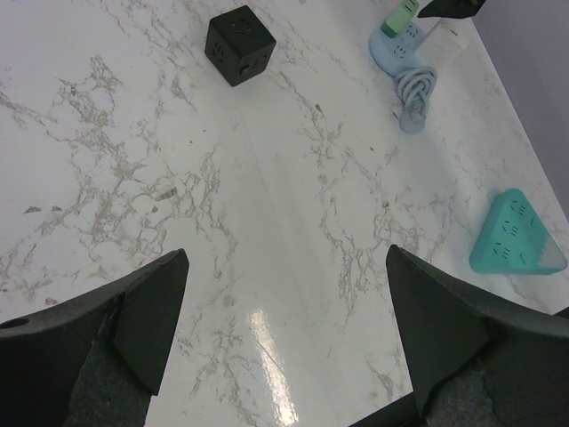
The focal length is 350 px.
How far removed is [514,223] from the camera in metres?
0.50

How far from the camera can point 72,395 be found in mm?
75

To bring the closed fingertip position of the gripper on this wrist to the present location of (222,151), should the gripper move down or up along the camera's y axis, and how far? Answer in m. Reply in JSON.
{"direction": "up", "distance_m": 0.094}

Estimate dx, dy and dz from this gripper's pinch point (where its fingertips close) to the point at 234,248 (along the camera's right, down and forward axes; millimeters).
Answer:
(-61, 20, 242)

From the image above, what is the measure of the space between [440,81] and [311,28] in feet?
0.78

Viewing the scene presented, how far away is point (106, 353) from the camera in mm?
87

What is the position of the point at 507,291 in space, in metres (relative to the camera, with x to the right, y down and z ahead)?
(0.319, 0.113, 0.506)

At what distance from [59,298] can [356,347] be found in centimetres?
31.5

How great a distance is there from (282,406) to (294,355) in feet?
0.17

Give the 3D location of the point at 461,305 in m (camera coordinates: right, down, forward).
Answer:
(0.041, 0.022, 0.083)

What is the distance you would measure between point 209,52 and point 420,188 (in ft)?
1.12

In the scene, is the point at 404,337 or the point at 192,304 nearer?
the point at 404,337

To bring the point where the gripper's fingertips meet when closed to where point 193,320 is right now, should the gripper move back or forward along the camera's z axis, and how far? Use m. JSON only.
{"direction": "forward", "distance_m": 0.207}

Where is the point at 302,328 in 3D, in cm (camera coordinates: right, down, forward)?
(1.5, 12.8, 39.2)

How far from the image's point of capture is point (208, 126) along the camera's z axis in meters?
0.42

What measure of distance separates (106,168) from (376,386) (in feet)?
1.27

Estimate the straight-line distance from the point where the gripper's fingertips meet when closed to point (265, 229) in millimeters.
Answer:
262

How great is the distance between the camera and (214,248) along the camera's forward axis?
0.39 m

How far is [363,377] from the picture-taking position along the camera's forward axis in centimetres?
39.9

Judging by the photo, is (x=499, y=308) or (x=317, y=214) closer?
(x=499, y=308)

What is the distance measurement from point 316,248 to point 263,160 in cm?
12.7

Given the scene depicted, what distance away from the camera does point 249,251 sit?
1.300 feet

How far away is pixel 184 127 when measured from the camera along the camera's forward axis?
1.354ft

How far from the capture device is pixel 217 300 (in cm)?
37.0

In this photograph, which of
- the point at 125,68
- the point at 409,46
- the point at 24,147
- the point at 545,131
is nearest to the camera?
the point at 24,147

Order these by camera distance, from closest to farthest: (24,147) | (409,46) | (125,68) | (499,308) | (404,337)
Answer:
(499,308), (404,337), (24,147), (125,68), (409,46)

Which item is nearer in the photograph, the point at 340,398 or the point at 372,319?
the point at 340,398
